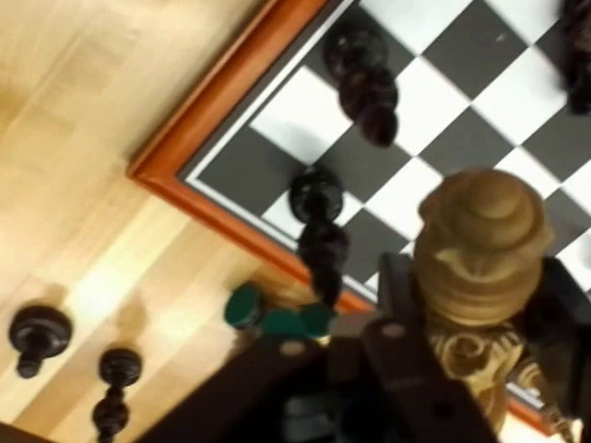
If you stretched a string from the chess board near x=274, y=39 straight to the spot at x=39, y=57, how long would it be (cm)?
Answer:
Somewhere around 11.0 centimetres.
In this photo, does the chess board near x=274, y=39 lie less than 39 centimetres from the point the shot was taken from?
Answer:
yes
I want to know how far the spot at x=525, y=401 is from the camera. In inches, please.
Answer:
Approximately 18.6 inches.
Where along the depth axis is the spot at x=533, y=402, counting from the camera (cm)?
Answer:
About 47.5 centimetres from the camera.
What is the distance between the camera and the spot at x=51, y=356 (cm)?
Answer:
It's about 41.9 centimetres away.
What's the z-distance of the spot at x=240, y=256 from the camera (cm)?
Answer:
Somewhere near 39.8 centimetres.
